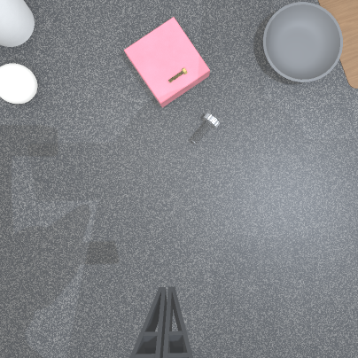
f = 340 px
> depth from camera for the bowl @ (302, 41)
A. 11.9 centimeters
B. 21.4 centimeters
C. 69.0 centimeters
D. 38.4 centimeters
D
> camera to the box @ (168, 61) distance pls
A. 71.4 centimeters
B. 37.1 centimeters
B
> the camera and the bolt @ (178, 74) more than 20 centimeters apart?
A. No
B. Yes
B
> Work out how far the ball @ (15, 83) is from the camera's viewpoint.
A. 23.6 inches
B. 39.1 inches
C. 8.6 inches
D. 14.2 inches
D
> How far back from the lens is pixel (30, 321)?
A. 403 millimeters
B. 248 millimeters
A
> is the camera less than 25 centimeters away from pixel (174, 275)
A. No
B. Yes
A
